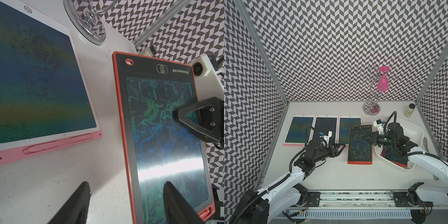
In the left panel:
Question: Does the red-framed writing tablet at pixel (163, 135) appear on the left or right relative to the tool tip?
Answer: right

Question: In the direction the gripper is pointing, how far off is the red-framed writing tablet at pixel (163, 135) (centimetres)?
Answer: 7.8

